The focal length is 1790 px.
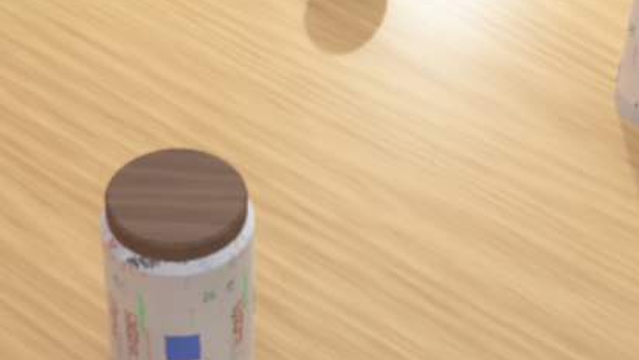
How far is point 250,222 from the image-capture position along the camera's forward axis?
1009mm

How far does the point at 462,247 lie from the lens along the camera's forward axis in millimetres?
1173

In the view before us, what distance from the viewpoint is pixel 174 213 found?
0.987m

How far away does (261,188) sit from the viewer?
120.8 centimetres

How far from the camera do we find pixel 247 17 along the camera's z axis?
134.2 cm

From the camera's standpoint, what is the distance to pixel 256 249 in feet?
3.827

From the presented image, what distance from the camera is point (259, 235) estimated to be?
1.176 meters

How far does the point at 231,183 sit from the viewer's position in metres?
1.005
